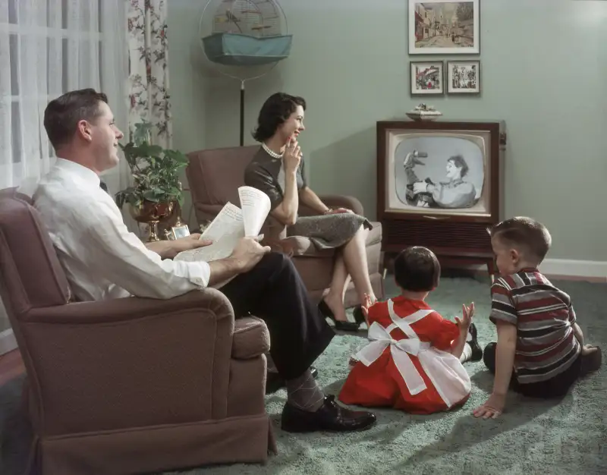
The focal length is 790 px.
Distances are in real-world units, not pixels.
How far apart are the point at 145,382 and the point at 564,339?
1.38m

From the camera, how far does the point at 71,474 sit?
2018 mm

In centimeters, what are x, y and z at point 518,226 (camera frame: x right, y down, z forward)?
(69, -4, 251)

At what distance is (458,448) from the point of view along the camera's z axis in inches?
88.4

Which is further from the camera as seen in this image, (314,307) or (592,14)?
(592,14)

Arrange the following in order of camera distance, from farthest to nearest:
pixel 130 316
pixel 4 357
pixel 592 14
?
pixel 592 14, pixel 4 357, pixel 130 316

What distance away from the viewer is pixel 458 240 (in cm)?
414

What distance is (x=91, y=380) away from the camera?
1.99 metres

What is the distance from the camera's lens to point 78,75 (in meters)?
3.46

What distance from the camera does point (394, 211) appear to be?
4184 millimetres

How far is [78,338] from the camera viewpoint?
195 centimetres

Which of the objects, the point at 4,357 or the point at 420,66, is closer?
the point at 4,357

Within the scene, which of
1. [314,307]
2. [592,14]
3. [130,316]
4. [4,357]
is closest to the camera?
[130,316]

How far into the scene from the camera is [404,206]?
13.8 feet

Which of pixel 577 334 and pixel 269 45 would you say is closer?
pixel 577 334

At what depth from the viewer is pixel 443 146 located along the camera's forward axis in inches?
162

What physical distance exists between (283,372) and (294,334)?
0.14 meters

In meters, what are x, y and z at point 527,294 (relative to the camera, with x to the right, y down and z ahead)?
(0.71, 0.18, 2.49)

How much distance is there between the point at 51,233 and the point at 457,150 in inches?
102

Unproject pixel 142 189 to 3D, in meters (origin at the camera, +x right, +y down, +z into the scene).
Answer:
(-0.72, -0.21, 3.49)

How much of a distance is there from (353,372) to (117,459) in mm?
883

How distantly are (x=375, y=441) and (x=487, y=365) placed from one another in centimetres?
71

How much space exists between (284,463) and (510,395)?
89cm
